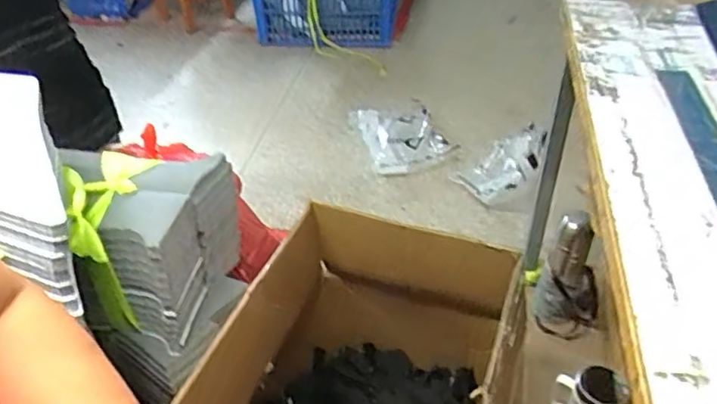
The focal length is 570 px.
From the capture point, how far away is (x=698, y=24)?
79.9 cm

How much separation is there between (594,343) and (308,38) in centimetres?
176.0

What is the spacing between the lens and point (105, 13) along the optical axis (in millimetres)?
2550

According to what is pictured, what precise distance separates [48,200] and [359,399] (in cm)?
56.2

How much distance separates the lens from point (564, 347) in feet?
3.487

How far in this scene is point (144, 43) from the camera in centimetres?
244.3

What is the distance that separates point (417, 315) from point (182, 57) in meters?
1.793

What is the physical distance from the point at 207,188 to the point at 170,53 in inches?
67.03

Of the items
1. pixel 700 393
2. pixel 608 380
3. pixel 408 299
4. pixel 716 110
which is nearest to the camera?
pixel 700 393

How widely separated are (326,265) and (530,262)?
438 mm

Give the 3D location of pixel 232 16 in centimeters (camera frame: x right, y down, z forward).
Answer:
(-61.1, -90.1, 277.8)

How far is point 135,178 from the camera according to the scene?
34.79 inches

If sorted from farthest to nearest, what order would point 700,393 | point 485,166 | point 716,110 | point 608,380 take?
1. point 485,166
2. point 608,380
3. point 716,110
4. point 700,393

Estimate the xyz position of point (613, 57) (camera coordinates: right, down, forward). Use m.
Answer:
(0.333, -0.189, 0.746)

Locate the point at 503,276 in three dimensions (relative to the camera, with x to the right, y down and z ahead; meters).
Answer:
(0.212, 0.109, 0.837)

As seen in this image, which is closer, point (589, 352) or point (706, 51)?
point (706, 51)

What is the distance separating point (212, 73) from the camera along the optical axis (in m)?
2.231

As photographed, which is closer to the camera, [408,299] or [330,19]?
[408,299]

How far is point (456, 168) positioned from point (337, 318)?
0.812 m

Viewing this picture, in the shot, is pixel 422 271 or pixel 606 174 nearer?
pixel 606 174

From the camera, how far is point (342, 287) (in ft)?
3.482

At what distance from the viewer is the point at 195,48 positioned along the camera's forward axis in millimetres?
2407

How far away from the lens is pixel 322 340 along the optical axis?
1145 mm
